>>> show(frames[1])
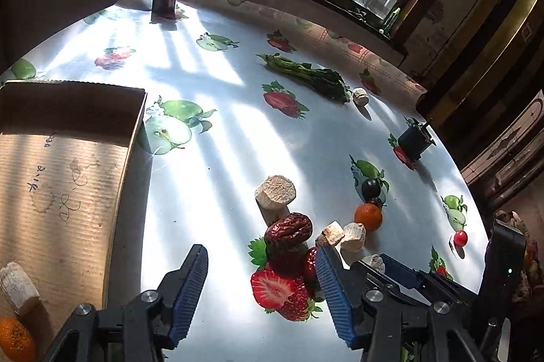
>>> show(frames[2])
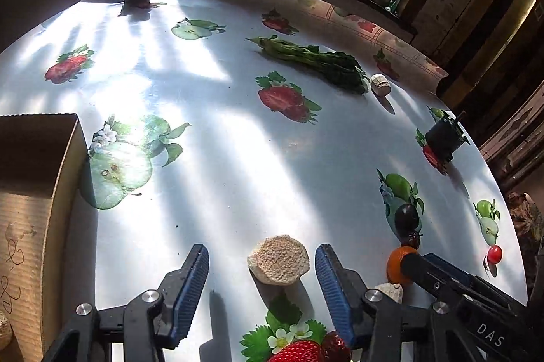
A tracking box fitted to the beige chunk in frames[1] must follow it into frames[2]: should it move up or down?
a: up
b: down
b
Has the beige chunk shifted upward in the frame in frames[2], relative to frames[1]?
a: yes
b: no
b
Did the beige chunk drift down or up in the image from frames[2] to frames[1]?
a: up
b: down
a
